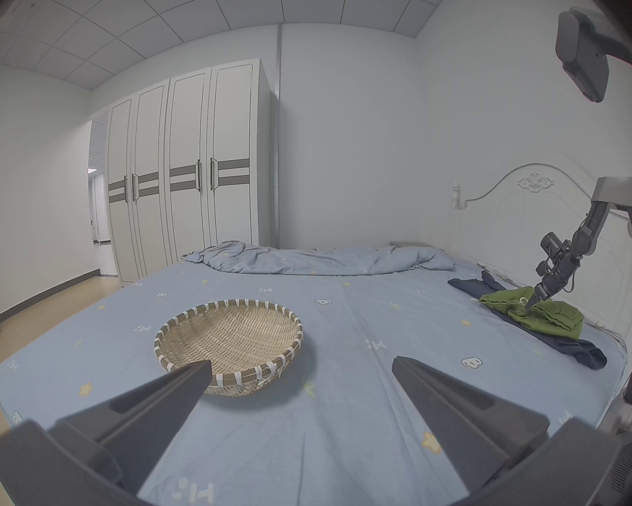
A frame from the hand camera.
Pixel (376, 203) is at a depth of 190 cm.
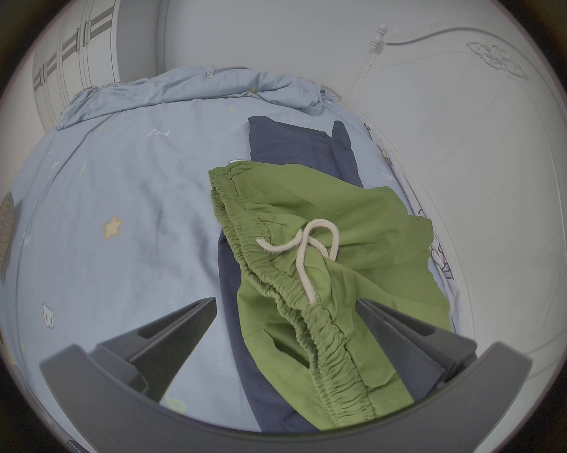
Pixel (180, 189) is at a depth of 20 cm.
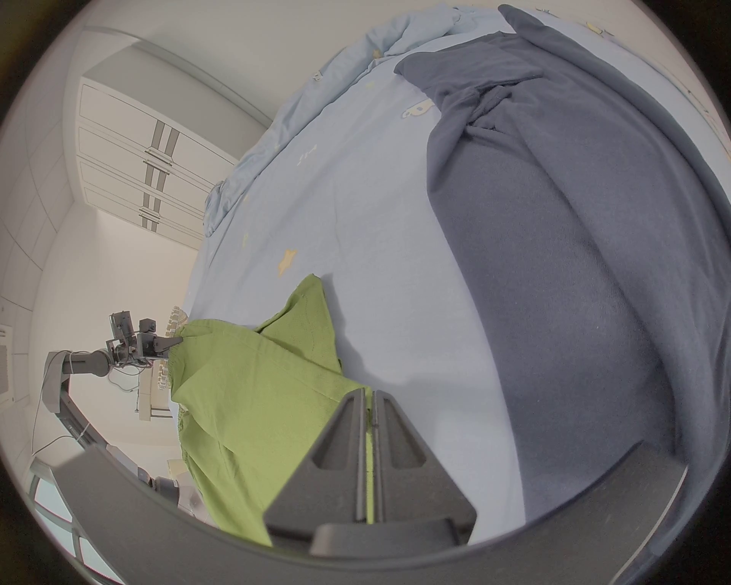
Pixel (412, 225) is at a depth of 13 cm.
